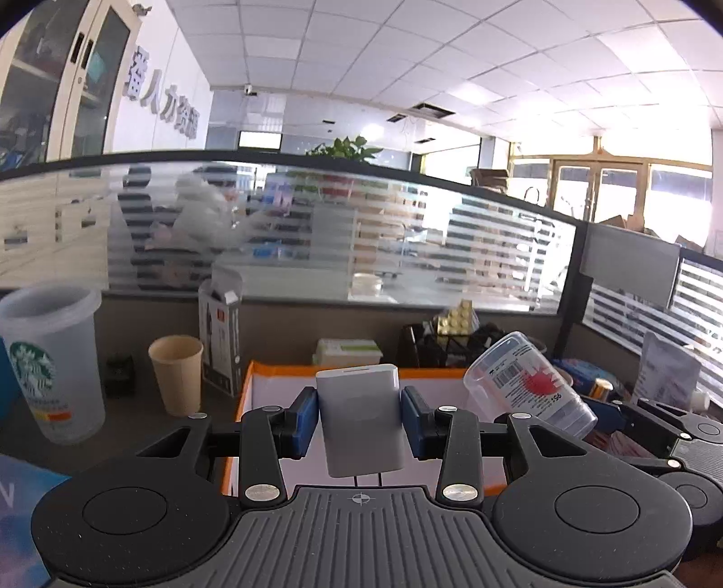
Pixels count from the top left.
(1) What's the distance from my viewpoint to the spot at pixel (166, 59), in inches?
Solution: I'd say 73.7 in.
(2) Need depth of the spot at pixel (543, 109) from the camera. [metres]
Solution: 3.164 m or so.
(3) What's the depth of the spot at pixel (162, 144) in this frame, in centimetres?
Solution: Around 246.3 cm.
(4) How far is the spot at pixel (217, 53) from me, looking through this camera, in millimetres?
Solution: 2571 mm.
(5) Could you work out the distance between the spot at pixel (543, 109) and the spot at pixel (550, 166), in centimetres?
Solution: Approximately 109.0 cm.
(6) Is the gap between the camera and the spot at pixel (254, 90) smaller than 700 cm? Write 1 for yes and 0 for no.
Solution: 1
